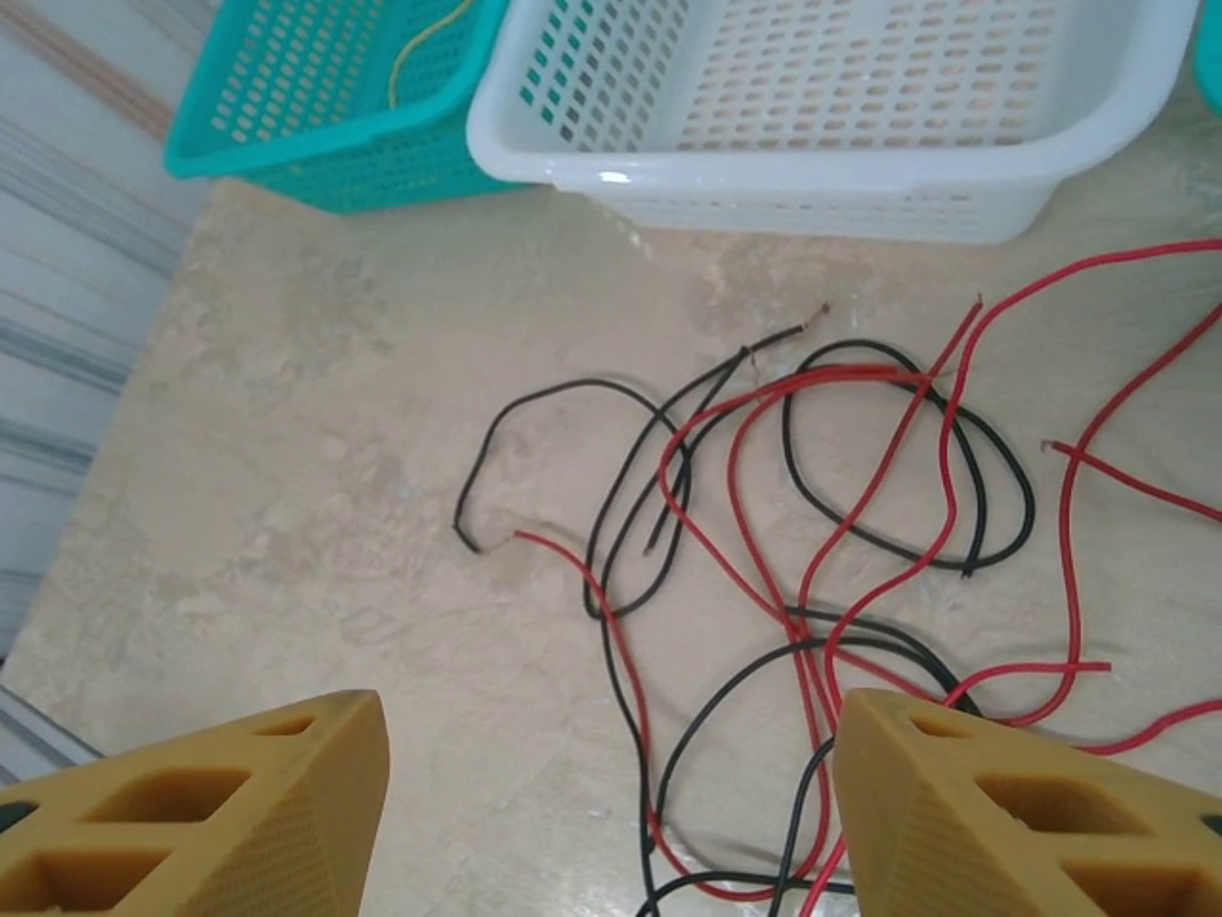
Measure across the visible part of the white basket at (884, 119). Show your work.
Physical size ≈ 25.4 cm
Opposite edges: (468, 121), (1150, 121)
Size in the image = 1150 - 468 = 682 px
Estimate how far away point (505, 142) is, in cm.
33.3
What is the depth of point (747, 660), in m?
0.32
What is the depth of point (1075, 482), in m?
0.28
